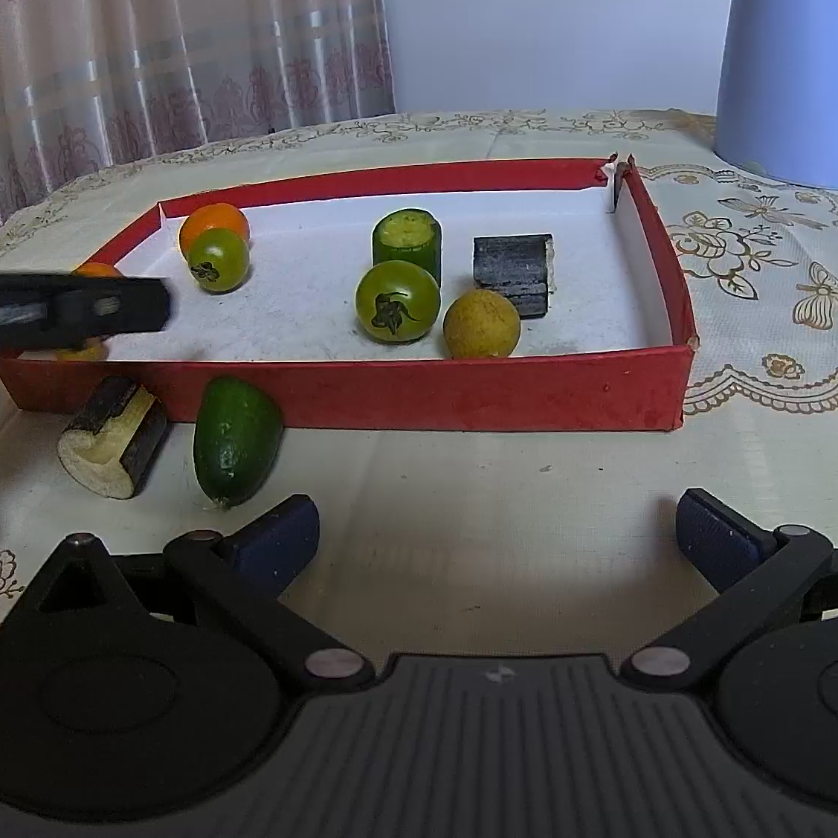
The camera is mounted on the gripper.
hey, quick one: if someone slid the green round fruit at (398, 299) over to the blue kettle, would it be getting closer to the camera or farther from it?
farther
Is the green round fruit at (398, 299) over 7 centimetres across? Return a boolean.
false
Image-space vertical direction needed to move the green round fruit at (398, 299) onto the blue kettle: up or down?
up
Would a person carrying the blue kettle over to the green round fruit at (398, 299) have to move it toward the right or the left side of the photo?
left
